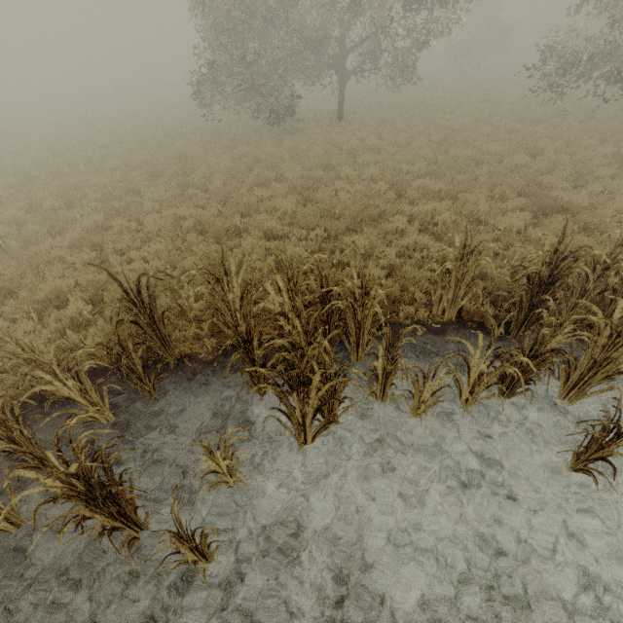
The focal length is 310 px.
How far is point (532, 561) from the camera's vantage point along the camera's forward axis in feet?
10.3

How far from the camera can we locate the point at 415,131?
15.2m

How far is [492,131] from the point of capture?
14383 mm

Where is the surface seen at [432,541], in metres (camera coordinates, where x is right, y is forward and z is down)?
(1.29, 3.31, 2.45)

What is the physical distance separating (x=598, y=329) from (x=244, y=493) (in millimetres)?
4402

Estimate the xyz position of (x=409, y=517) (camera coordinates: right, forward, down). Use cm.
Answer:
(110, 349, 231)

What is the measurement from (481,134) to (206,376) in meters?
16.2

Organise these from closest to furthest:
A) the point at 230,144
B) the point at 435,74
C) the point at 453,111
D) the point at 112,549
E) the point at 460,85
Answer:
the point at 112,549 → the point at 230,144 → the point at 453,111 → the point at 460,85 → the point at 435,74

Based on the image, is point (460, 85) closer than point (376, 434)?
No

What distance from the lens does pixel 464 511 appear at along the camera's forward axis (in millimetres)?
3494

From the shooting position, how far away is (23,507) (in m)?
3.75

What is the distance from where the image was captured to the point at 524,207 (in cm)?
848

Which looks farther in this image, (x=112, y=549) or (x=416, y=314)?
(x=416, y=314)

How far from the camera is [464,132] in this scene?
47.2 feet

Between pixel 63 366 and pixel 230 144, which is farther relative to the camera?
pixel 230 144

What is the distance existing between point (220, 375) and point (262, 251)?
3081 mm

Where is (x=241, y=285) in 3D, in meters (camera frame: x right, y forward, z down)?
(-1.40, 6.27, -0.52)

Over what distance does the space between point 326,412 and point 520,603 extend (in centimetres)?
250

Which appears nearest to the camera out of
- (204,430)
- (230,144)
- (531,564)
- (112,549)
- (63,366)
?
(531,564)

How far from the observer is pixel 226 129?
19750 millimetres
